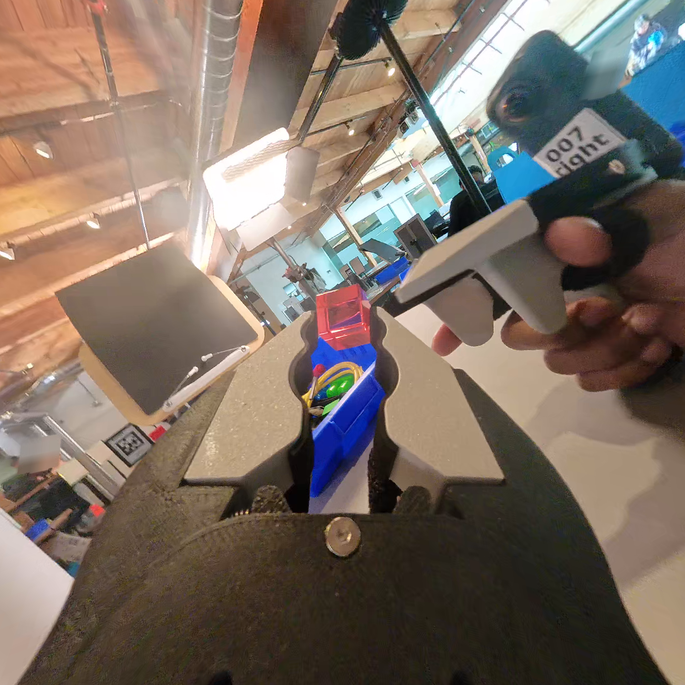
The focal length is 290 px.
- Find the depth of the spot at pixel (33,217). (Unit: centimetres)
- Roughly 266.1 centimetres from the viewpoint.
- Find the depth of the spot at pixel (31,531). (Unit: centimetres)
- Roughly 308.3 centimetres from the viewpoint.
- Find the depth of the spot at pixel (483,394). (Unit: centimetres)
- Roughly 8.5 centimetres from the viewpoint.
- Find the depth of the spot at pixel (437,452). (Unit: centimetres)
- Roughly 6.8 centimetres from the viewpoint.
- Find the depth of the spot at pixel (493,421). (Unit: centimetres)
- Roughly 7.6 centimetres from the viewpoint.
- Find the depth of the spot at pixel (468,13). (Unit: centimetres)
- Roughly 438.3 centimetres from the viewpoint.
